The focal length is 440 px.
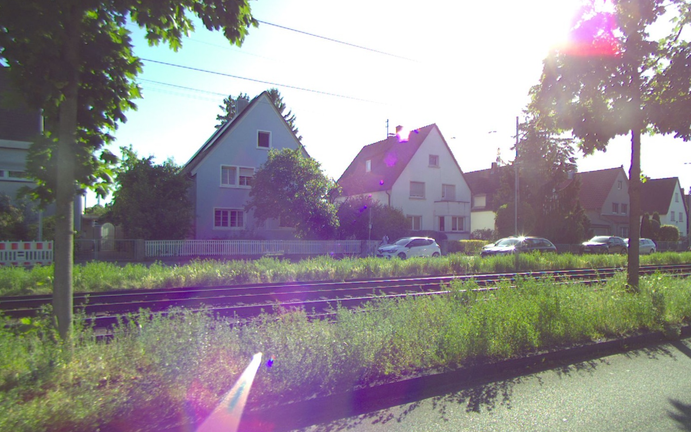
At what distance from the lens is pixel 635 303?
6594 mm

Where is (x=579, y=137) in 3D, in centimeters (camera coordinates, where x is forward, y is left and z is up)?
(950, -506, 162)

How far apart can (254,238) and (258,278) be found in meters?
16.6

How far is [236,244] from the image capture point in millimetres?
24130

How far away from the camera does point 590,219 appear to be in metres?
52.8

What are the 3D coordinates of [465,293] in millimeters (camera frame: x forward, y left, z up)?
(7236, -1995, -1237)

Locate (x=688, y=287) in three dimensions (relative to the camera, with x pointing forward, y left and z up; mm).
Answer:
(8721, -6868, -1374)

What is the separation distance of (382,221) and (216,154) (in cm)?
1200

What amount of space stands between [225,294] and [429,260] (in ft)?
29.3

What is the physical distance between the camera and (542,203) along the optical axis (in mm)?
39523

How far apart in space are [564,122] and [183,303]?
8.29 meters

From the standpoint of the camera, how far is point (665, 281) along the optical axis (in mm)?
8813

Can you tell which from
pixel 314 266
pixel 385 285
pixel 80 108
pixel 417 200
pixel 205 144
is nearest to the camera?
pixel 80 108

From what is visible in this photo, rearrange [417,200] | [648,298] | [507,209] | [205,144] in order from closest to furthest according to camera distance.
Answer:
[648,298]
[205,144]
[507,209]
[417,200]

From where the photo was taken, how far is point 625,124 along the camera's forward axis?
7.43 metres

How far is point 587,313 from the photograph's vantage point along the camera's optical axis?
6226 mm

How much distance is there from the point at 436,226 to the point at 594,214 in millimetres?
25665

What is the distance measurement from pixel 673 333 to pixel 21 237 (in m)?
25.9

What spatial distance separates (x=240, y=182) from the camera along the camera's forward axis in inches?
1322

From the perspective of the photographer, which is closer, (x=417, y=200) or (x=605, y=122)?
(x=605, y=122)

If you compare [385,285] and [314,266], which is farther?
[314,266]

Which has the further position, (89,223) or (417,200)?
(417,200)

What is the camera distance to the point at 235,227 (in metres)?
30.1
